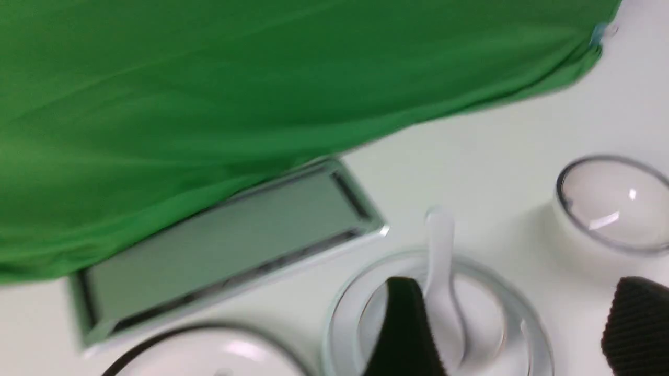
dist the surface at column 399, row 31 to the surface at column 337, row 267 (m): 0.223
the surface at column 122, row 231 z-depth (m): 0.441
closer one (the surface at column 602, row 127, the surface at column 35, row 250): surface at column 35, row 250
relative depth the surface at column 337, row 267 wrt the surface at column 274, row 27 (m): 0.066
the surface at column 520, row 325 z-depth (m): 0.394
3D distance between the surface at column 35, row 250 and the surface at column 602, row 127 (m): 0.605
